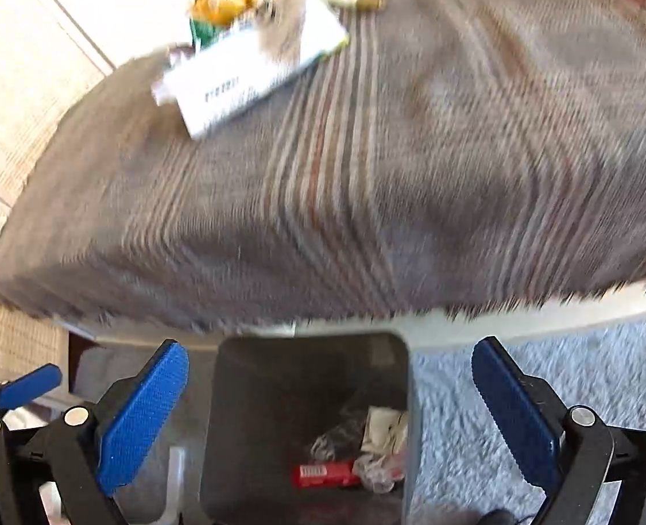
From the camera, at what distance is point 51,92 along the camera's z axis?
0.645 metres

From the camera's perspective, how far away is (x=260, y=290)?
0.254 m

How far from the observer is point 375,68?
0.658 ft

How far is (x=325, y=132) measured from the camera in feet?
0.614

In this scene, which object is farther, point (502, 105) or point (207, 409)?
point (207, 409)

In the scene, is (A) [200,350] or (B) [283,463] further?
(A) [200,350]

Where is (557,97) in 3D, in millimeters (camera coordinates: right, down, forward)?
(119, -82, 136)

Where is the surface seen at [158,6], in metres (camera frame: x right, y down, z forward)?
(-0.539, -0.819, 0.826)

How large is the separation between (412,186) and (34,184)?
26.31 inches

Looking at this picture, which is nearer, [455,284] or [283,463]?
[455,284]

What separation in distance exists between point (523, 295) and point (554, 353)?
267 millimetres

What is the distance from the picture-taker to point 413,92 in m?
0.176

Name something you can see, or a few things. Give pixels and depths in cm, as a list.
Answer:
- shaggy grey carpet [615,384]: 34.2 cm
- white paper packet [235,80]: 22.2 cm

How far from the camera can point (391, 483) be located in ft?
1.290

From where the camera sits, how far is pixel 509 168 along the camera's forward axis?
0.438 feet

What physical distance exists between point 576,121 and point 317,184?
13.4 cm

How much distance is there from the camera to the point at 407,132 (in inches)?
6.48

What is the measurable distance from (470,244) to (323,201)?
8.1cm
